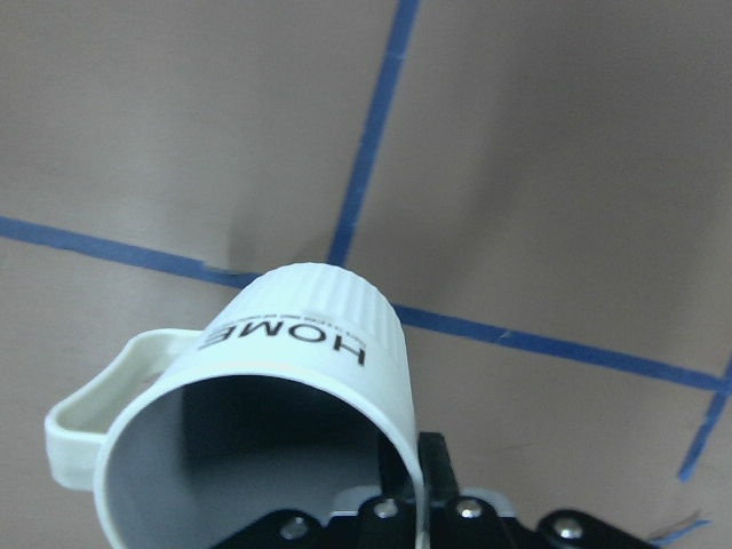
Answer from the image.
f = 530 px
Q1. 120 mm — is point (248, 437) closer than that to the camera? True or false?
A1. false

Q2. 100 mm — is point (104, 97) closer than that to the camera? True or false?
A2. false

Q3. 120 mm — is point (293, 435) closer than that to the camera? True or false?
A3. false

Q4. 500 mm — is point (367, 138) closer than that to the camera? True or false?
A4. true

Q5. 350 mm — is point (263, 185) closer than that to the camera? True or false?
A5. true

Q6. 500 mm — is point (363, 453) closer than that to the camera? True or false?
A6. true

